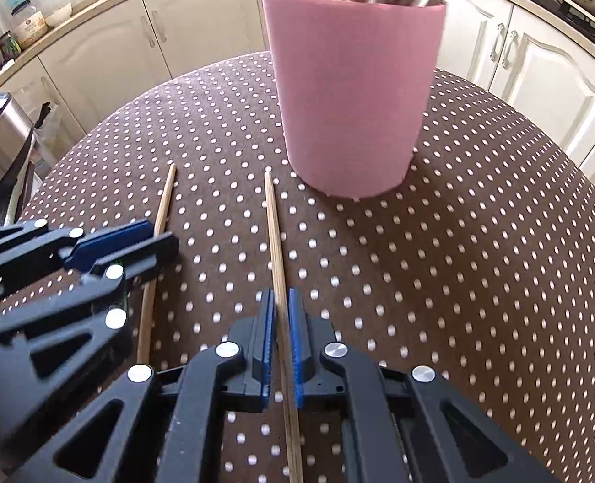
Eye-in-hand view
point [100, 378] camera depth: 7 cm
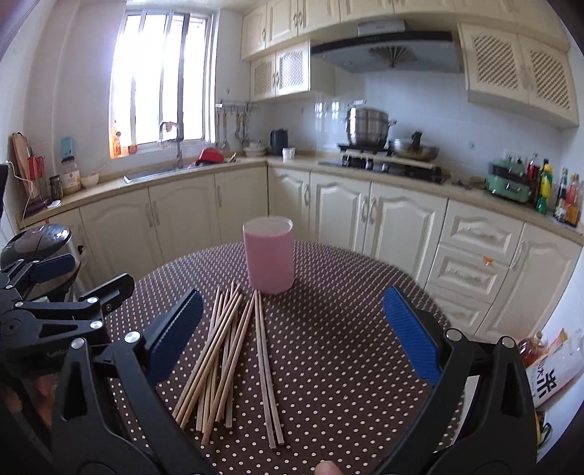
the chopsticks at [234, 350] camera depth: 26 cm
